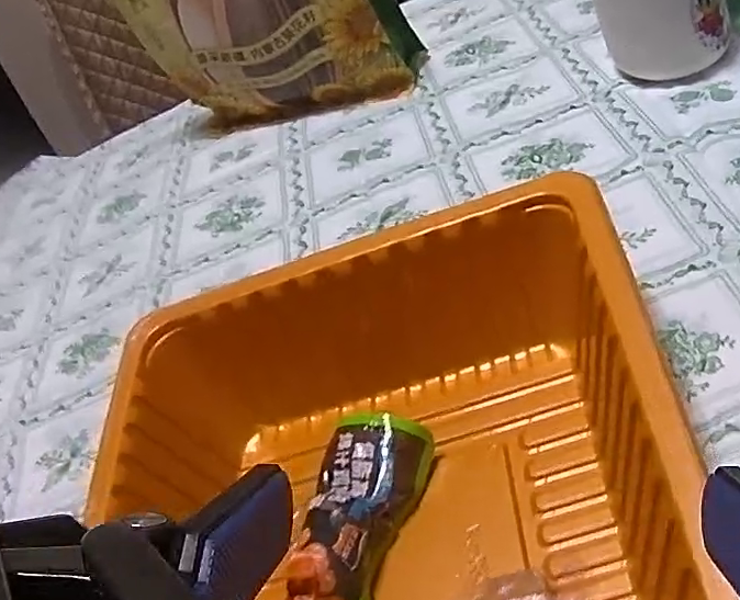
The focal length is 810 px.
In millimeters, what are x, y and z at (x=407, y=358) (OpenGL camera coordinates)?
(16, -25, -358)

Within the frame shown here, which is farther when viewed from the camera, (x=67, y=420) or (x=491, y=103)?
(x=491, y=103)

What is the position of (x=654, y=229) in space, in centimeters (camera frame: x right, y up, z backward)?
(13.5, 3.3, -37.4)

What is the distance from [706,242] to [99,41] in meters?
1.16

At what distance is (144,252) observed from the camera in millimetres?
563

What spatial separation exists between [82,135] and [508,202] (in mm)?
1471

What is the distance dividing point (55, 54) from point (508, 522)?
4.851ft

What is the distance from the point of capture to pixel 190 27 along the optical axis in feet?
1.92

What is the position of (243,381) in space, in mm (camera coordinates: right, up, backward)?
(-58, -37, -370)

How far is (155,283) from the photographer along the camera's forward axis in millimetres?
526

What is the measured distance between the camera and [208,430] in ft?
1.19

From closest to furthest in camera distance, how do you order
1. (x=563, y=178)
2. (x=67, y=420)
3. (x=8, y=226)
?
(x=563, y=178) < (x=67, y=420) < (x=8, y=226)

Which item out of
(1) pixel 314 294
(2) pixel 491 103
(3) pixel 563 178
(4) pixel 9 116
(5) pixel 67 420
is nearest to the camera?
(3) pixel 563 178

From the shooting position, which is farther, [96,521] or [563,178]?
[563,178]

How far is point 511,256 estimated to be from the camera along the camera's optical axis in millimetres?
333

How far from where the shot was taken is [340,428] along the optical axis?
33.1 centimetres

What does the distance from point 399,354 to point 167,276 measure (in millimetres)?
226

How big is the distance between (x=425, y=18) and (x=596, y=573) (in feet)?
1.77

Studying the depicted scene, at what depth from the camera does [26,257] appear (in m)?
0.65

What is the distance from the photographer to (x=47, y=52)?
58.26 inches

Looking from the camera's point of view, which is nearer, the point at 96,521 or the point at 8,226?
the point at 96,521

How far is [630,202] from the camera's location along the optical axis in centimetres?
39.6

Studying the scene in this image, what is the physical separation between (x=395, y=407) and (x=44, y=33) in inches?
54.72
